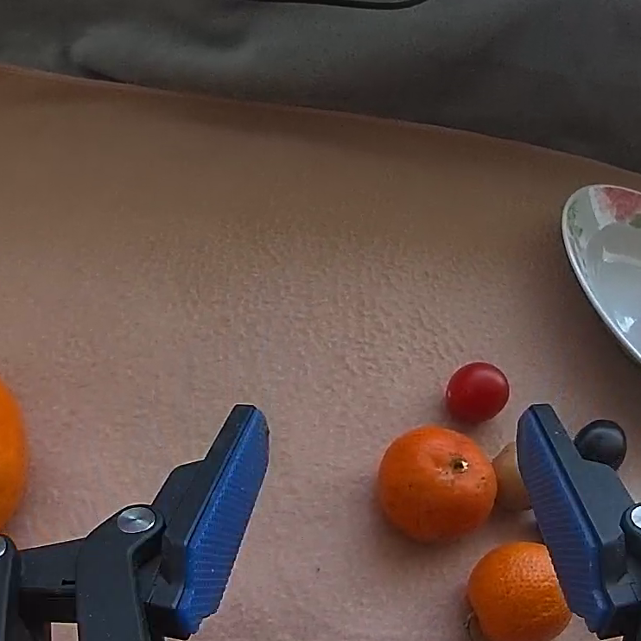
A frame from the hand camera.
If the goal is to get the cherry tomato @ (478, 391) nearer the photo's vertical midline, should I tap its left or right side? right
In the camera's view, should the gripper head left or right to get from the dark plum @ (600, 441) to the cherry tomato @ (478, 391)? left
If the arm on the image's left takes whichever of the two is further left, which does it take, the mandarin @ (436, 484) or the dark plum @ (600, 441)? the mandarin
